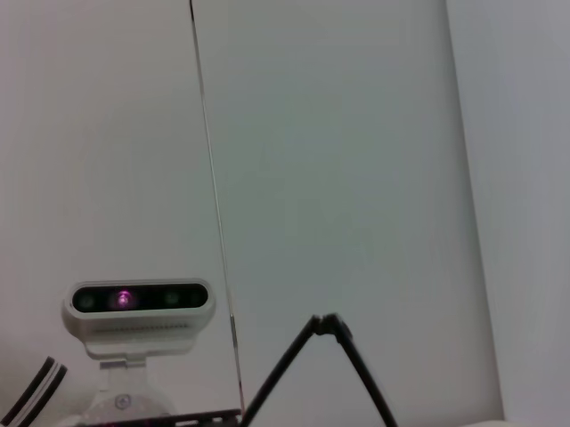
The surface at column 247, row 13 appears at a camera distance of 71 cm.
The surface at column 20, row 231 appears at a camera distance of 63 cm.
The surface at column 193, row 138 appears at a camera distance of 68 cm.
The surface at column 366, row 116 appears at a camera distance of 74 cm.
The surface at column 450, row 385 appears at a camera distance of 76 cm.
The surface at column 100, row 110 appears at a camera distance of 66 cm.
